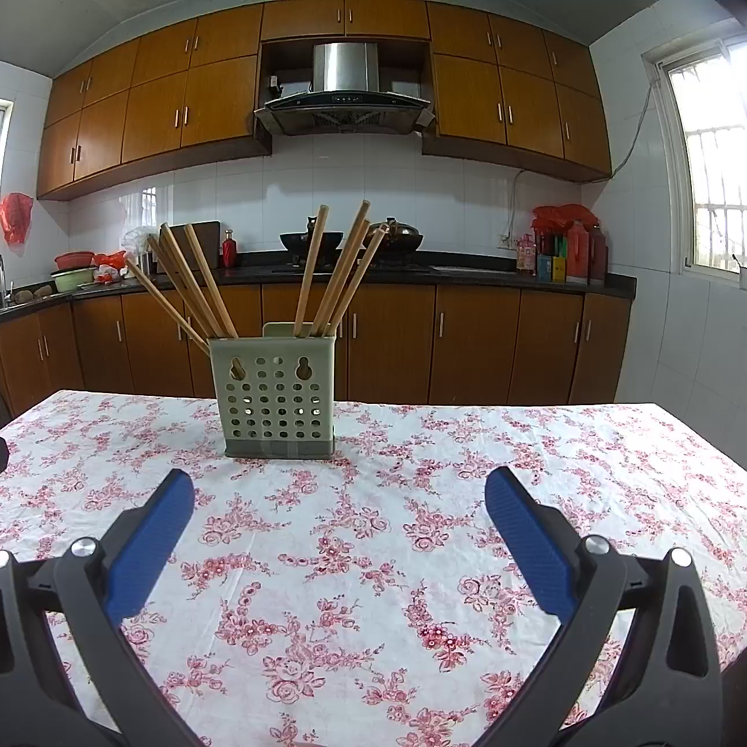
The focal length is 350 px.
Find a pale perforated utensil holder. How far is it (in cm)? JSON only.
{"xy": [273, 382], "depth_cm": 36.0}
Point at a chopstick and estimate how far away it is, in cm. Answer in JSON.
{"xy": [219, 307], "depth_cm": 31.8}
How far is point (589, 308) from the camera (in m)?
1.432
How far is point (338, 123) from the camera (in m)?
1.556
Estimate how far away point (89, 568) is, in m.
0.055
